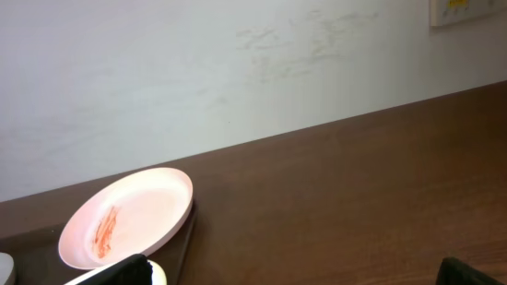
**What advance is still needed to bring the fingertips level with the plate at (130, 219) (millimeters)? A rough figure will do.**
290 millimeters

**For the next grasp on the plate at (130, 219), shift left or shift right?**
left

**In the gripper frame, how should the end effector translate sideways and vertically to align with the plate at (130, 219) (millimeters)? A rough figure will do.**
left 241 millimeters, down 189 millimeters

